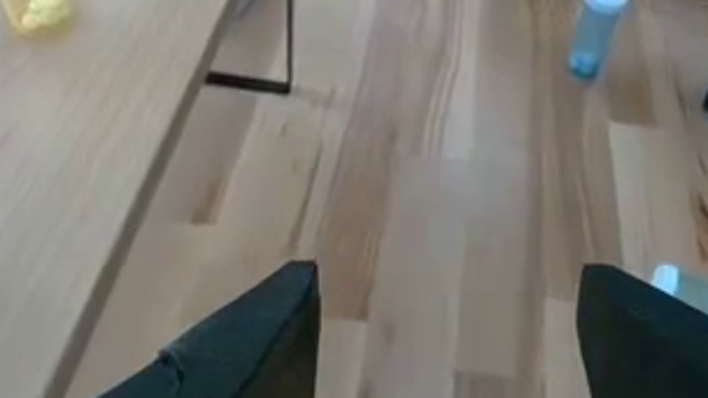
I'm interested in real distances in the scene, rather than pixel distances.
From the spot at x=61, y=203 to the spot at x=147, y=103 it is 4.8 cm.
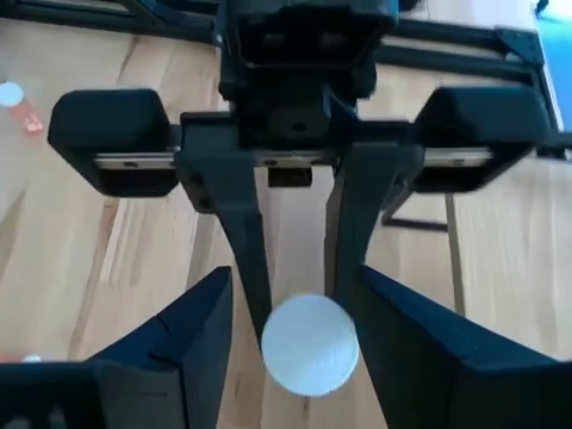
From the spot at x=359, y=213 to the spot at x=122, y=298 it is 30.2 cm.
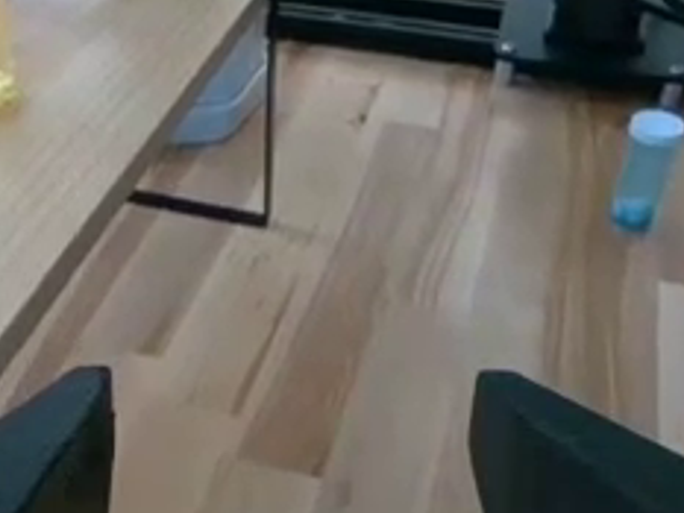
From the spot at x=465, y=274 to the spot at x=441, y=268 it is 1.2 cm.
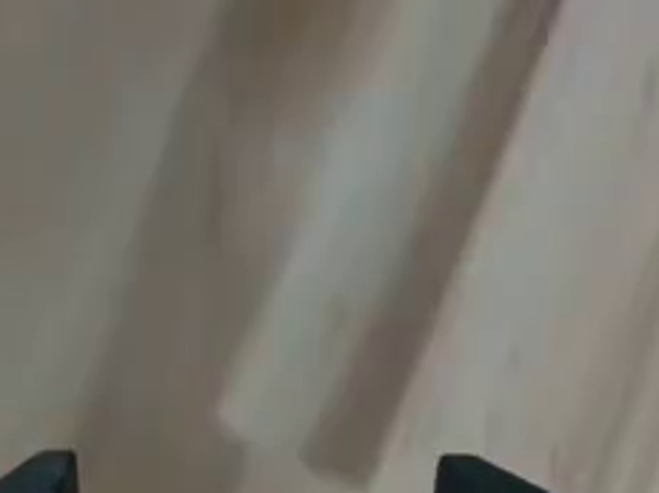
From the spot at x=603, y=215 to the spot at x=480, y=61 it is 5.5 cm.
